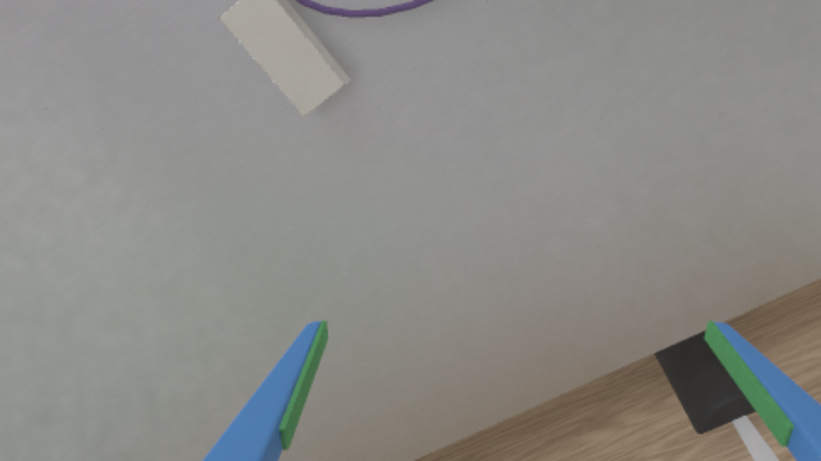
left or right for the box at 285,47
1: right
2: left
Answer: 2
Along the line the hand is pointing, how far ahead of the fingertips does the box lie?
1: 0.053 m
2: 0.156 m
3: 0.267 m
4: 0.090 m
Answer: 3
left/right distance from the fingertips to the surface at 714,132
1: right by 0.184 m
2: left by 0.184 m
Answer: 1
